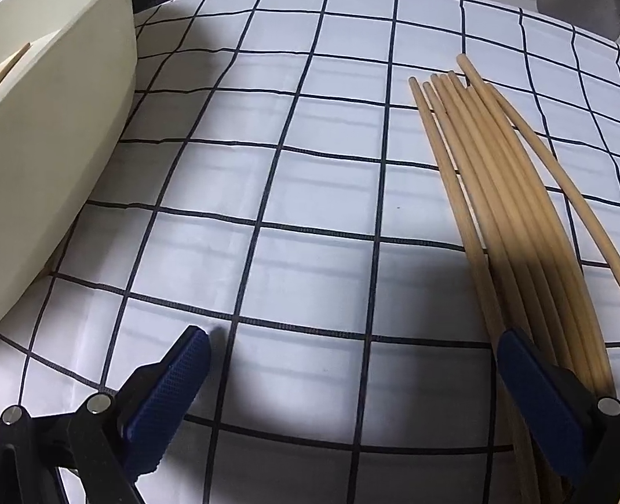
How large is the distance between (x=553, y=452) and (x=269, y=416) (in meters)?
0.086

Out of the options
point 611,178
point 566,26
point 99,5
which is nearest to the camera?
point 99,5

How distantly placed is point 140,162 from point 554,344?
0.199 m

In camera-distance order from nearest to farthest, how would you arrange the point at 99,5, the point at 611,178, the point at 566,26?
the point at 99,5 → the point at 611,178 → the point at 566,26

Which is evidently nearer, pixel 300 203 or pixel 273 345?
pixel 273 345

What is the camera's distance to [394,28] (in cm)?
18.9

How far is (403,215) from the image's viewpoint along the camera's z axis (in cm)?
14.0

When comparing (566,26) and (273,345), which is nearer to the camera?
(273,345)

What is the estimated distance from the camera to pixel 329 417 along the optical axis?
0.109 m

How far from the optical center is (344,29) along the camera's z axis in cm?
19.1

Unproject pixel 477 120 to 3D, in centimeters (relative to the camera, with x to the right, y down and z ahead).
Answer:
(8.5, -6.7, 15.8)

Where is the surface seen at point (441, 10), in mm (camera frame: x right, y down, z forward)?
(85, -164, 188)

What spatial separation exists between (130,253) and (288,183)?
74 mm

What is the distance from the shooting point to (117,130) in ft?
0.493

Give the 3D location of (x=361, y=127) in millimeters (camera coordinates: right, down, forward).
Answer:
(24, -59, 161)

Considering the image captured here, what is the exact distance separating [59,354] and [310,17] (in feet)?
0.763

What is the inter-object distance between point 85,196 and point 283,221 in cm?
9.3

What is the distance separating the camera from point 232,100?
172mm

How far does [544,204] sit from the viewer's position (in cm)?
13.5

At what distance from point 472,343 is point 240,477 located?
9.4 cm

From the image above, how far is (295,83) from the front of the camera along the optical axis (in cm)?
17.7

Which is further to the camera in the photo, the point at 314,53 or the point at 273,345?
the point at 314,53

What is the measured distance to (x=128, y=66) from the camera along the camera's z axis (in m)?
0.145
